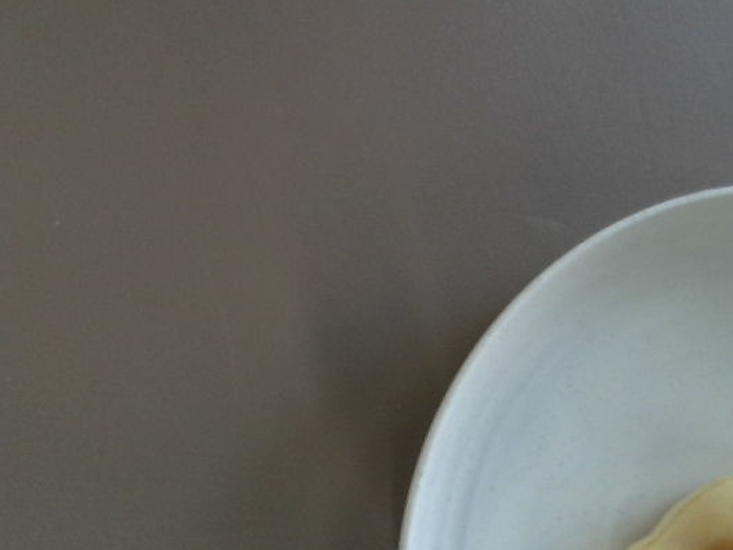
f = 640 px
[request] Give the depth of the spot at column 358, row 38 relative to the camera. I need it in metres. Round it.
[reply] Somewhere near 0.18 meters.
[request] i need the depth for the spot at column 405, row 8
I need it in metres. Round it.
[reply] 0.18 meters.
[request] distance camera the spot at column 667, row 448
I need it in metres. Round it.
[reply] The spot at column 667, row 448 sits about 0.18 meters away.
[request] Roughly how far is the spot at column 421, row 480 from the spot at column 667, row 448 in the actual scene (metres)? Round it.
[reply] roughly 0.07 meters
[request] Compute the depth of the spot at column 378, row 127 in camera coordinates. I need it in metres. Round it.
[reply] It's 0.18 meters away.
